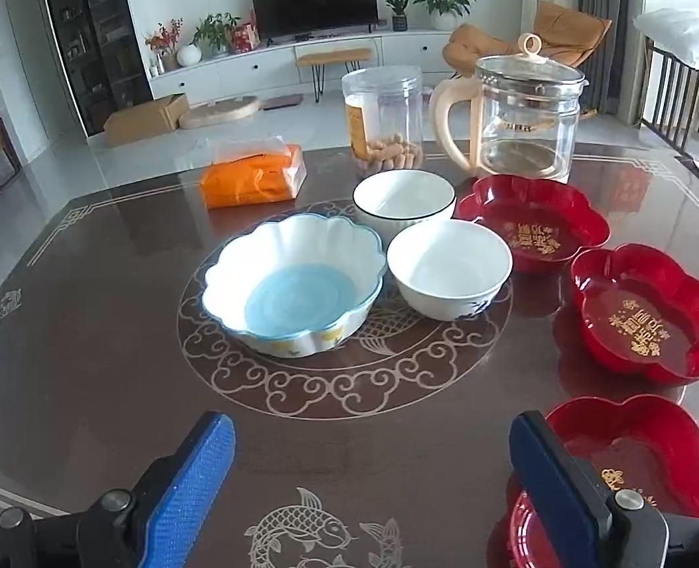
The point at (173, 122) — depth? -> 254 cm
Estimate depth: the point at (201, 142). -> 233 cm
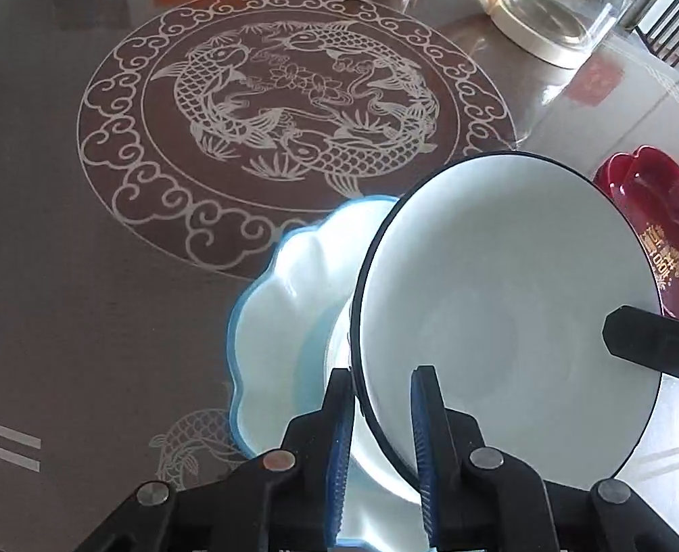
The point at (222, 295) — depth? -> 23 cm
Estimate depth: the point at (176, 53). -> 29 cm
